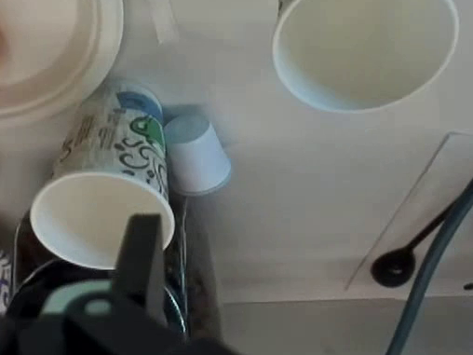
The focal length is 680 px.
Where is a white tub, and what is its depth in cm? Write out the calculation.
Location: (197, 161)
Edges: (193, 113), (204, 195)
Size in pixels = sqrt((204 - 193)**2 + (195 - 113)**2) = 83 px
Real size ~ 6.5 cm
Depth = focal length * real size / size in pixels = 680 * 6.5 / 83 = 53.3 cm
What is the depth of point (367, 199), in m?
0.594
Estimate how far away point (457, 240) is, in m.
0.637
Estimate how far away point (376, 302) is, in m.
0.701
